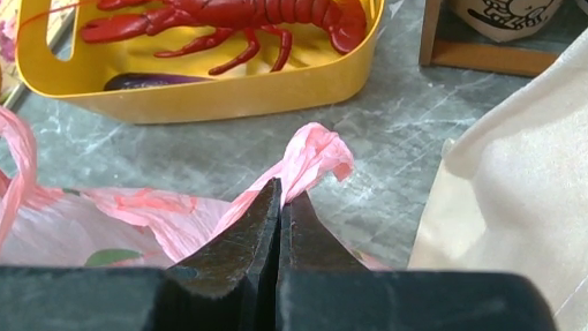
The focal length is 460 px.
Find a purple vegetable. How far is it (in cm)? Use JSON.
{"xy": [134, 80], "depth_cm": 44.5}
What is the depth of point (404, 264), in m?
0.387
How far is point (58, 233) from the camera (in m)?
0.301
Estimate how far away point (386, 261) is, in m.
0.390
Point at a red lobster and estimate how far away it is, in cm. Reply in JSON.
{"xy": [197, 1], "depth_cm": 41.9}
